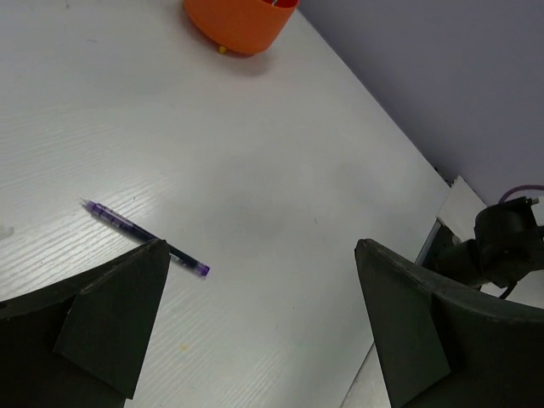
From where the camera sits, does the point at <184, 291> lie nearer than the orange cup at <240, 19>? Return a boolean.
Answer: true
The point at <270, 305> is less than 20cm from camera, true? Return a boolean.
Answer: false
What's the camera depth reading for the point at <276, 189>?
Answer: Relative to the camera, the point at <276, 189> sits at a depth of 39.8cm.
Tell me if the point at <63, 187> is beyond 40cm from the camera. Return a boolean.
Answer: false
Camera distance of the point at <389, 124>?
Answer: The scene depth at the point at <389, 124> is 64.6cm.
